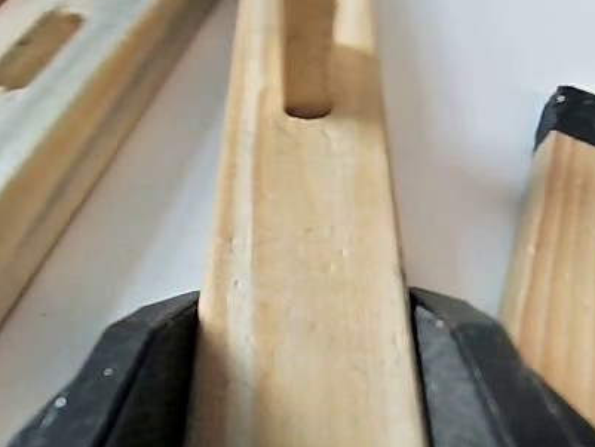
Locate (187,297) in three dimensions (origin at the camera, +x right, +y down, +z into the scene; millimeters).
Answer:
(-21, 15, 88)

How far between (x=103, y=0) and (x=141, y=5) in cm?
1.0

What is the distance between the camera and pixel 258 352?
7.6cm

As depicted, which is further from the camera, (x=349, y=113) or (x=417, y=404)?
(x=349, y=113)

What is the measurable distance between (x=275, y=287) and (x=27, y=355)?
0.170ft

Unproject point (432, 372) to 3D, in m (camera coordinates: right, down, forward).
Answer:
(0.023, 0.025, 0.074)

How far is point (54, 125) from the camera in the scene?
0.342ft

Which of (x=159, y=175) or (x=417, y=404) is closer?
(x=417, y=404)

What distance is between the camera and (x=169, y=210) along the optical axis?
11.4cm

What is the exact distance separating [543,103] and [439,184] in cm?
4.7

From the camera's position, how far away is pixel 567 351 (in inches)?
3.09

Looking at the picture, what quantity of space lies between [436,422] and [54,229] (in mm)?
91

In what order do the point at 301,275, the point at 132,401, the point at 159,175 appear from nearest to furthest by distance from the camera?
1. the point at 132,401
2. the point at 301,275
3. the point at 159,175

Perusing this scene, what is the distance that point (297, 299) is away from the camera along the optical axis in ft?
0.270

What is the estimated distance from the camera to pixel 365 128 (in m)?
0.107

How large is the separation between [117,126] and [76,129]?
1.4cm

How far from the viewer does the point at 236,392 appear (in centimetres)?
7.3

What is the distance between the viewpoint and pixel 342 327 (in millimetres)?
79

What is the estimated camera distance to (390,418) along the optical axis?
6.9cm

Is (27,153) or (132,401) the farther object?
(27,153)

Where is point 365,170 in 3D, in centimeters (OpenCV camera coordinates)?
(1.5, -1.2, 10.0)

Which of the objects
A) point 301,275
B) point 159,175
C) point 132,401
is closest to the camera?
point 132,401
